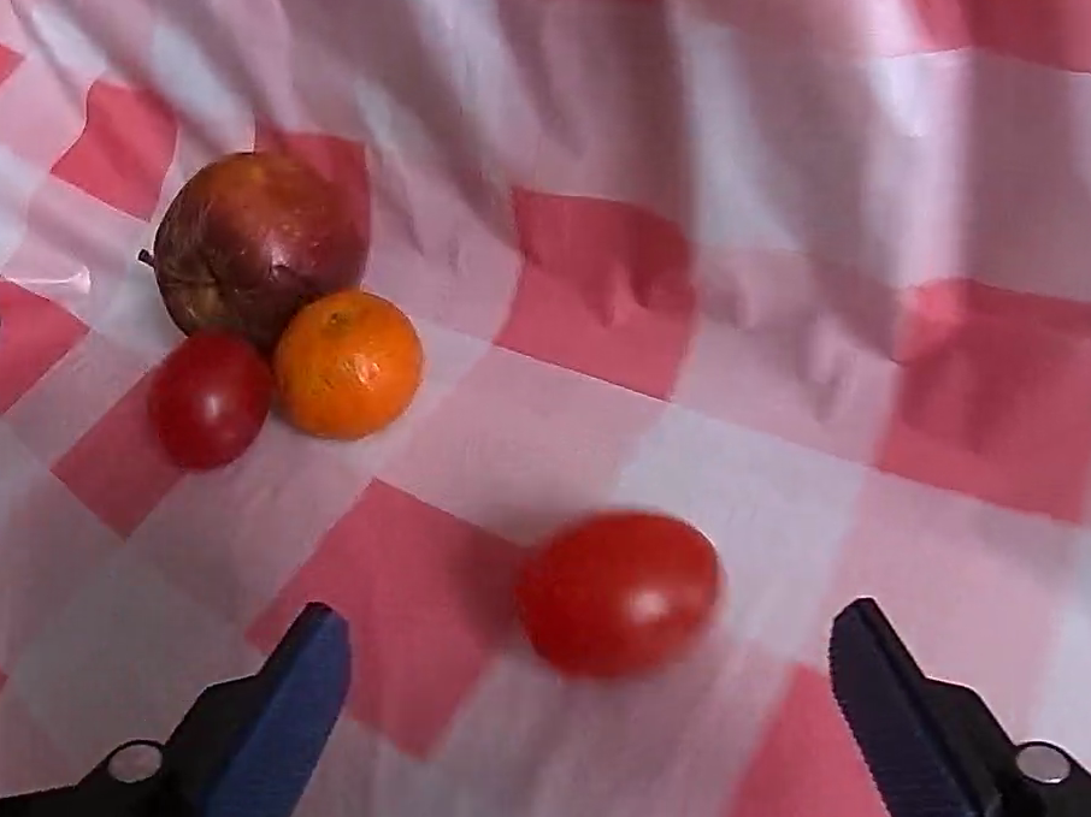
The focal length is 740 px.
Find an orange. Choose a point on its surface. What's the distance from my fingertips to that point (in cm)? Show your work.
Where the fingertips would meet: pixel (599, 628), depth ≈ 12.9 cm
Orange: pixel (351, 348), depth ≈ 18.1 cm
Forward = object depth − fingertip depth = 18.1 − 12.9 = 5.2 cm
Right of the fingertips ≈ -6.3 cm
Down from the fingertips ≈ -5.6 cm
Distance = √(forward² + right² + down²) = √(5.2² + (-6.3)² + (-5.6)²) = 9.9 cm
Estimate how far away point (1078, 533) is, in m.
0.149
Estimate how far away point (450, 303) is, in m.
0.226
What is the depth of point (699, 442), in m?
0.189
